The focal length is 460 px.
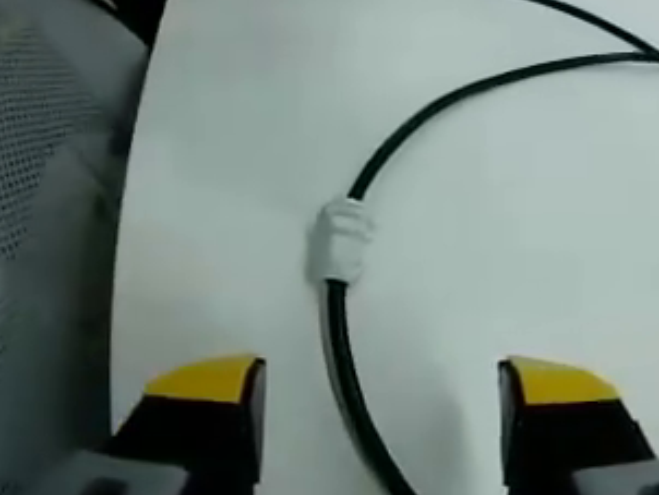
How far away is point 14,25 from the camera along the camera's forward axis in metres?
0.175

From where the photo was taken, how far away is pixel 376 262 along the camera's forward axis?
0.182m

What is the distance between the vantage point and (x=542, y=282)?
0.171 m

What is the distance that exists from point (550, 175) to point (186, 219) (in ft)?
0.556

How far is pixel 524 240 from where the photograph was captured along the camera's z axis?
18.2cm

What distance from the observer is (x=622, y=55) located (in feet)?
0.786

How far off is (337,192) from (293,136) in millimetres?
42

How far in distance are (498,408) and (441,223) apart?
0.265 feet

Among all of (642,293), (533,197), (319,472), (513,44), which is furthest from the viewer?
(513,44)

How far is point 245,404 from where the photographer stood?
9.5 centimetres

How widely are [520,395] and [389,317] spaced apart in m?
0.079

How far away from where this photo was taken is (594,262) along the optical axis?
0.173 m

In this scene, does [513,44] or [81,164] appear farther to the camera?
[513,44]

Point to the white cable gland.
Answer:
[339,238]

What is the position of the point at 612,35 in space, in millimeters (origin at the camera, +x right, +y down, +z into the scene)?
(204, -148, 261)

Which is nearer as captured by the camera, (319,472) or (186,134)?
(319,472)

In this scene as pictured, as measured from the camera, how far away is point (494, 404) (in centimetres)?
14.8

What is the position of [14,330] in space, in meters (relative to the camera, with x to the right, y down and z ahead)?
(-0.131, 0.041, 0.157)
